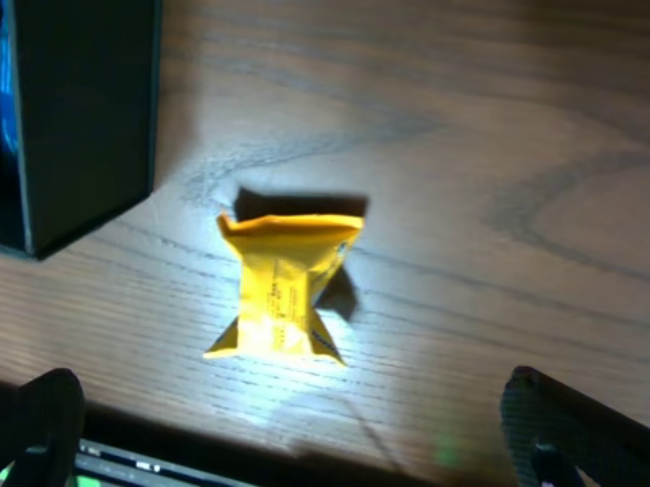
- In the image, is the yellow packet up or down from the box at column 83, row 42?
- down
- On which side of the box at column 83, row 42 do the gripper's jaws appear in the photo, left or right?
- right
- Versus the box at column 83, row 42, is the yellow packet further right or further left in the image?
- right
